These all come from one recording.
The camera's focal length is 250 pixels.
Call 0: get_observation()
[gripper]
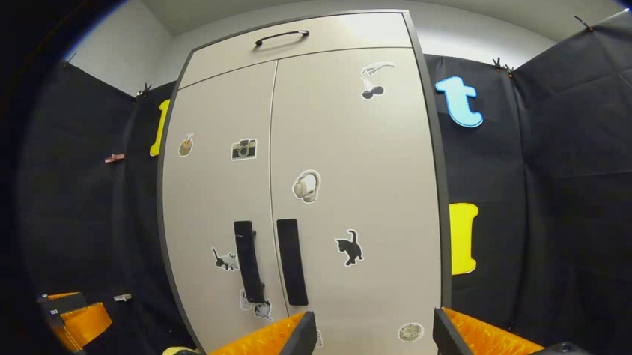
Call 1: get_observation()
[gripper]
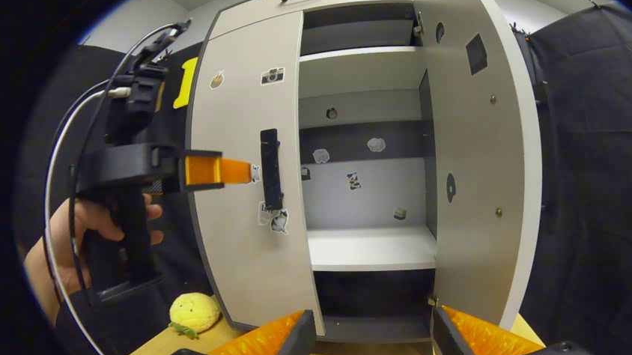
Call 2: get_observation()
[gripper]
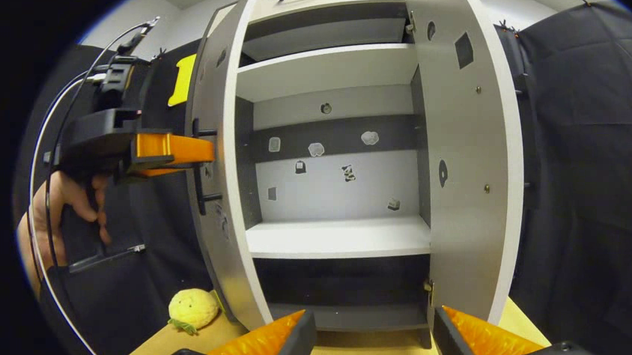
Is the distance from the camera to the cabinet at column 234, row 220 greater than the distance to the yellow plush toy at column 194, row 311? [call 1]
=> no
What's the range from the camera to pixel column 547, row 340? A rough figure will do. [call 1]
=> It's 40 cm away.
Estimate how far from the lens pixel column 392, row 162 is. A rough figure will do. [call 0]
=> The camera is 35 cm from pixel column 392, row 162.
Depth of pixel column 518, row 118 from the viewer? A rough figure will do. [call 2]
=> Roughly 12 cm.
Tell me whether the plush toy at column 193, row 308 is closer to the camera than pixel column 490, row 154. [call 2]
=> no
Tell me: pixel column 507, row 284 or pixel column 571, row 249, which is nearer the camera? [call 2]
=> Pixel column 507, row 284 is closest.
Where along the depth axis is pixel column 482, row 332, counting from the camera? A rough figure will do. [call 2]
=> Roughly 7 cm from the viewpoint.
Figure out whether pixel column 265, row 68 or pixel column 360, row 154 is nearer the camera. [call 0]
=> Pretty sure it's pixel column 360, row 154.
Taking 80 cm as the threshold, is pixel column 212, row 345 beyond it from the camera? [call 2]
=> no
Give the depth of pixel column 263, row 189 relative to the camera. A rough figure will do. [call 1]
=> I'd estimate 37 cm.
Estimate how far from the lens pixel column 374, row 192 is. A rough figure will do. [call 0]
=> Somewhere near 35 cm.
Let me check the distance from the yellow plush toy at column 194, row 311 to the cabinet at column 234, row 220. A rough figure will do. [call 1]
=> I'd say 46 cm.
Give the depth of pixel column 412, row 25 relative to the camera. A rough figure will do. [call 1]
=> It's about 46 cm away.
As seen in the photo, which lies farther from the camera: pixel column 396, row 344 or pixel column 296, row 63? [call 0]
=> That's pixel column 296, row 63.
